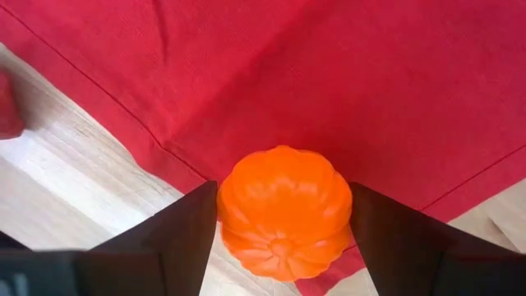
[request] What is the depth value of the orange pumpkin-shaped toy at (284, 209)? A rough figure will do.
[reply] ~9 cm
